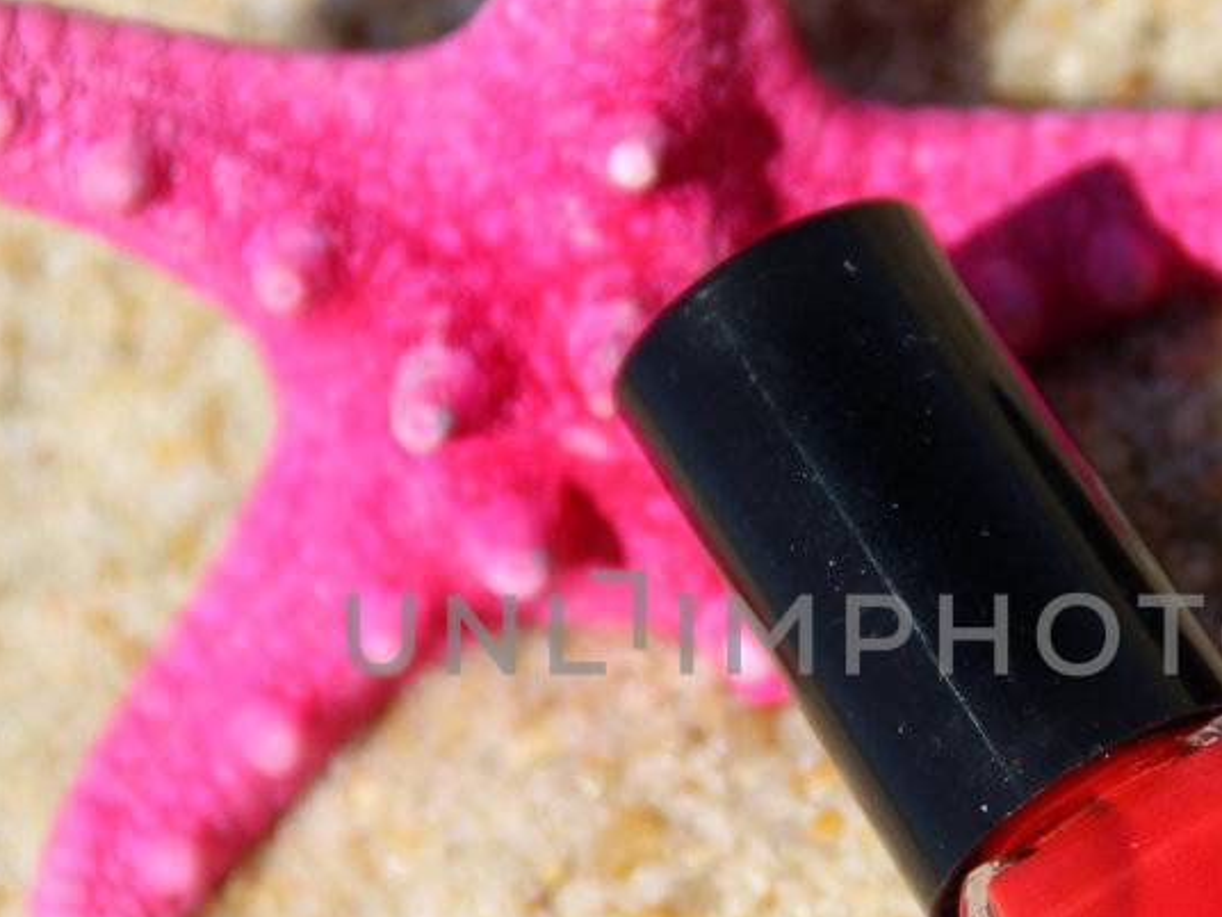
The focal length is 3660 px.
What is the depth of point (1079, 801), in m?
0.152
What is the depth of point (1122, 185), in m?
0.176
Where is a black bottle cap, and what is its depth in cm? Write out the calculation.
Location: (915, 532)
Edge pixels: (739, 254), (1068, 774)
Span in the image = √((1068 - 739)² + (774 - 254)²) = 615 px
Physical span ≈ 2.6 cm
Distance = focal length × physical span / span in the image = 3660 × 2.6 / 615 = 15.5 cm
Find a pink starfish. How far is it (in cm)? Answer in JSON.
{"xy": [514, 263], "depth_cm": 17.1}
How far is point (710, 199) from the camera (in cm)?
17.1
